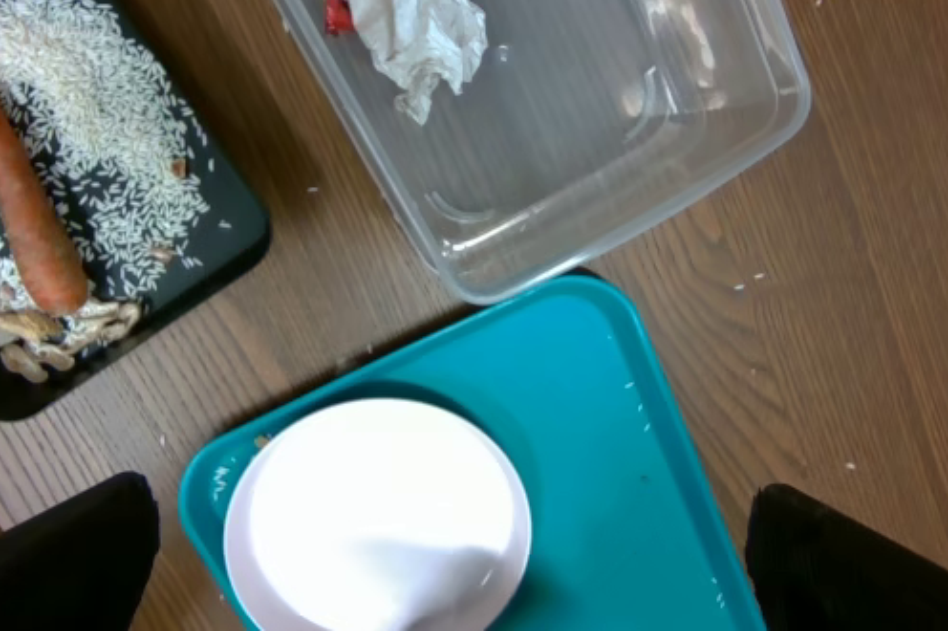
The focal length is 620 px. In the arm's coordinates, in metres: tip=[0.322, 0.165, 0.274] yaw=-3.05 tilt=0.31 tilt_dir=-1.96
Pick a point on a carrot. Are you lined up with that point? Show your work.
Carrot: at (43, 247)
Where the gripper would land: (384, 263)
Error right in the picture ≈ -0.172 m
Error up in the picture ≈ 0.014 m
Picture right, in the arm's axes = (cos(yaw), sin(yaw)) = (cos(-3.05), sin(-3.05)) = (-0.996, -0.091)
Picture up, in the arm's axes = (-sin(yaw), cos(yaw)) = (0.091, -0.996)
Move = error right · picture right + error up · picture up = -0.172 · (-0.996, -0.091) + 0.014 · (0.091, -0.996) = (0.173, 0.002) m
Target = tip + move = (0.322, 0.165) + (0.173, 0.002) = (0.495, 0.167) m
Distance to move = √(0.173² + 0.002²) = 0.173 m
Lined up (within 0.02 m)? 0.173 ≥ 0.02, so no
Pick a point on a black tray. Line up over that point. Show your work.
Black tray: at (0, 394)
Where the gripper would land: (384, 263)
Error right in the picture ≈ -0.210 m
Error up in the picture ≈ -0.069 m
Picture right, in the arm's axes = (cos(yaw), sin(yaw)) = (cos(-3.05), sin(-3.05)) = (-0.996, -0.091)
Picture up, in the arm's axes = (-sin(yaw), cos(yaw)) = (0.091, -0.996)
Move = error right · picture right + error up · picture up = -0.210 · (-0.996, -0.091) + (-0.069) · (0.091, -0.996) = (0.203, 0.088) m
Target = tip + move = (0.322, 0.165) + (0.203, 0.088) = (0.525, 0.253) m
Distance to move = √(0.203² + 0.088²) = 0.221 m
Lined up already (within 0.02 m)? 0.221 ≥ 0.02, so no
